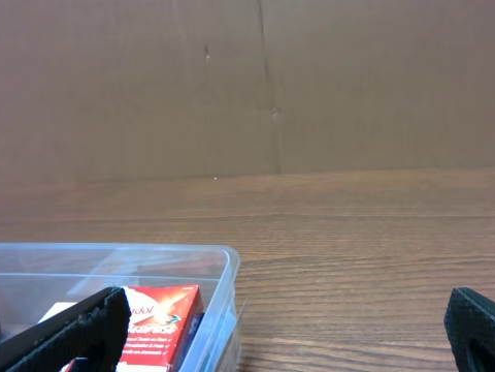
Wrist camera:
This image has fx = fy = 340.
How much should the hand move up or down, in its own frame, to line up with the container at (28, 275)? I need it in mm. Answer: down 144
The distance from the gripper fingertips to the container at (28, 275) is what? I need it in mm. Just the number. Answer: 342
